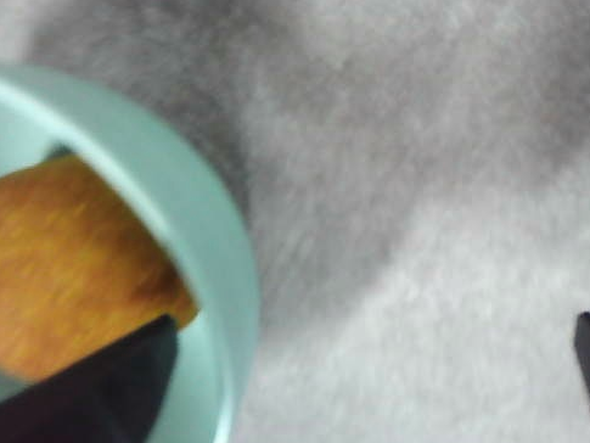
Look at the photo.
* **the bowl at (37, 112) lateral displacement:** left 6.0 cm
